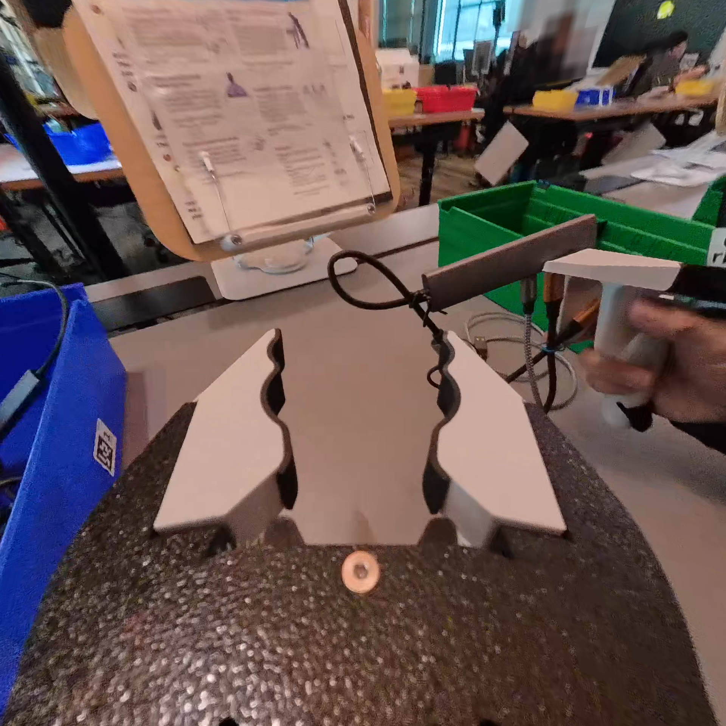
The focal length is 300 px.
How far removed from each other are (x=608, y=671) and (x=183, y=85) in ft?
1.584

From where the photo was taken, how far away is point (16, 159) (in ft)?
4.263

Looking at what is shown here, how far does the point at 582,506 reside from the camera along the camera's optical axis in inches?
2.52

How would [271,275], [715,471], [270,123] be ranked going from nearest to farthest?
[715,471] → [270,123] → [271,275]

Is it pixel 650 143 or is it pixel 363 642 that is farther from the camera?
pixel 650 143

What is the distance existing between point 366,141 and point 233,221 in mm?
224

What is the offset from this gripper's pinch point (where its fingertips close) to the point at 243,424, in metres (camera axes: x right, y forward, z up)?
(-0.033, -0.070, -0.031)

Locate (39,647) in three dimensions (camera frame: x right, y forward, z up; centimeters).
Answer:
(-4.8, 4.5, -4.2)

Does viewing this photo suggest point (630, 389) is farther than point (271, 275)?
No

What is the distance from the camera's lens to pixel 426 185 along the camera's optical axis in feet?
7.711

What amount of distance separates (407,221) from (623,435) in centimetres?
57.3

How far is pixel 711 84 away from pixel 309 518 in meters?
5.596

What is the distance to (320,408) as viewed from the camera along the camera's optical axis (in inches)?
12.06

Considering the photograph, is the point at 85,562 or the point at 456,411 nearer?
the point at 85,562

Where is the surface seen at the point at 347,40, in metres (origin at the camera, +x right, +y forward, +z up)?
(-0.020, 0.389, 0.412)

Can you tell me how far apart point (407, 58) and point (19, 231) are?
2318 mm

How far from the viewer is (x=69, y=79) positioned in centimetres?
104.5

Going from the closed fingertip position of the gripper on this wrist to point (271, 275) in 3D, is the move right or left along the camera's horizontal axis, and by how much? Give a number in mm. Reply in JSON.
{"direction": "left", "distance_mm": 151}

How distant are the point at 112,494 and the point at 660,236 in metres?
0.594

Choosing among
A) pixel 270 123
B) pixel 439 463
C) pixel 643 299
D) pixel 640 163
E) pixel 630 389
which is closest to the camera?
pixel 439 463

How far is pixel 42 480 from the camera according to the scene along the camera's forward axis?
0.514 ft

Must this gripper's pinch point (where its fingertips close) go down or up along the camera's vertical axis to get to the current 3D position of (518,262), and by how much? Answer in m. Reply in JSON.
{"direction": "up", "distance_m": 0.041}

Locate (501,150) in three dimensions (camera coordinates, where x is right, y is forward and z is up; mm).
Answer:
(1330, 2931, 2047)

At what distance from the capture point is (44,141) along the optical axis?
524mm

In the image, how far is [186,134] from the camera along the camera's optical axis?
325 millimetres

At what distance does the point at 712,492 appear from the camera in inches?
9.37

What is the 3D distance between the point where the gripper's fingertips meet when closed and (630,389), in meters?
0.198
